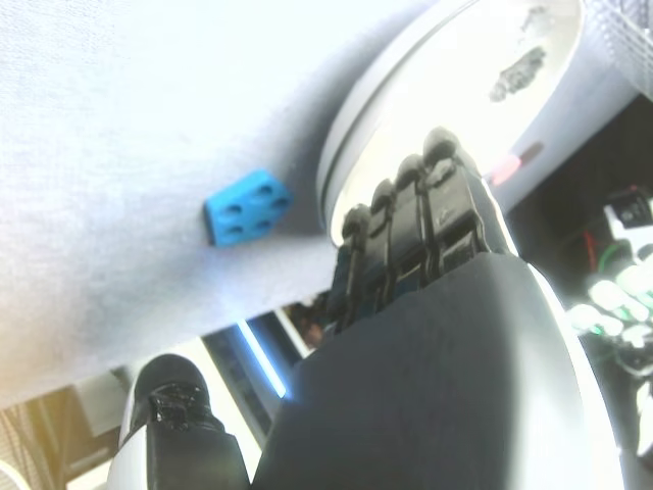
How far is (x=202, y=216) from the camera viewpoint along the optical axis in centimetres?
16.9

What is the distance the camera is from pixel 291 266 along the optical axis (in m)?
0.301

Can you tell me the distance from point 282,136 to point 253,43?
4.8 cm

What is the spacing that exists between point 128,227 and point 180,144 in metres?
0.046

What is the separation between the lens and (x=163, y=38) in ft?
0.306

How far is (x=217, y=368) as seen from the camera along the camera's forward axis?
617 millimetres

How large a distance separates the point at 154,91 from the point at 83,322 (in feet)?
0.456

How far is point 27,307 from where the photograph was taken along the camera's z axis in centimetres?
14.2

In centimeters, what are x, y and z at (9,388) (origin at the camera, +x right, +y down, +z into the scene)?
(-18.7, 7.0, 17.8)

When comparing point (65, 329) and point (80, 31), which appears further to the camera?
point (65, 329)

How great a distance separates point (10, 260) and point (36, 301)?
0.108 feet

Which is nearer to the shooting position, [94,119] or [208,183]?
[94,119]

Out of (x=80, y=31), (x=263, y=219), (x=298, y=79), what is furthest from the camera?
(x=263, y=219)

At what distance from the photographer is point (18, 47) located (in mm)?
74

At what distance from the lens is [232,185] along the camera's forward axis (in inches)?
6.40

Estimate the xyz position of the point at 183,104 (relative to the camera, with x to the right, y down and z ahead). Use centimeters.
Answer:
(-5.6, -5.3, 11.3)

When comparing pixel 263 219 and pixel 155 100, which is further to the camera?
pixel 263 219

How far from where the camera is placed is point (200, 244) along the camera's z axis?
7.36 inches

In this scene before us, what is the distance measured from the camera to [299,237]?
26.1 centimetres

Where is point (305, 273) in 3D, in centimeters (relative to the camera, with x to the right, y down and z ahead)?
(-4.4, 1.2, 33.8)

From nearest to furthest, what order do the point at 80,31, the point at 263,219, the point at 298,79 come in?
the point at 80,31, the point at 298,79, the point at 263,219

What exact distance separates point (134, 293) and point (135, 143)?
0.103 m

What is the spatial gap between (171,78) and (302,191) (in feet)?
0.356
